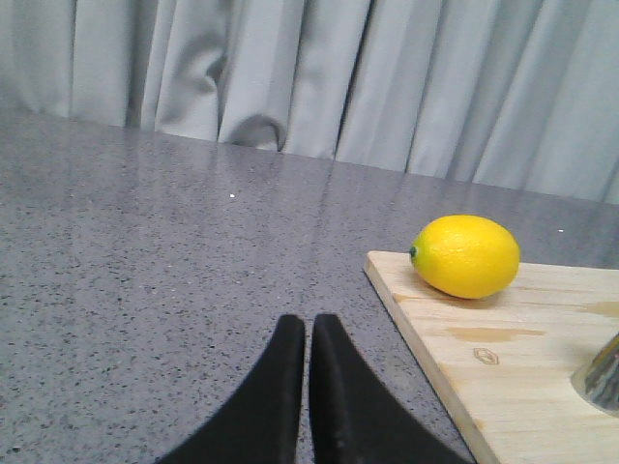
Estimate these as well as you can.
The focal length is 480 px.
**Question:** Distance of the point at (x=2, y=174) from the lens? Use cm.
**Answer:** 46.7 centimetres

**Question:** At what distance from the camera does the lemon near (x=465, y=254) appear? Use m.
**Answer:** 0.352 metres

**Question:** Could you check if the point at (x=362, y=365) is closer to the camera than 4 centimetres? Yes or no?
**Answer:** no

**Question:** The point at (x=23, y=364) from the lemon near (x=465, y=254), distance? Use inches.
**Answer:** 11.4 inches

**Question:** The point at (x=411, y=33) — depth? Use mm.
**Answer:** 674 millimetres

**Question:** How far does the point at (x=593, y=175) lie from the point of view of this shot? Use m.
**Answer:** 0.816 metres

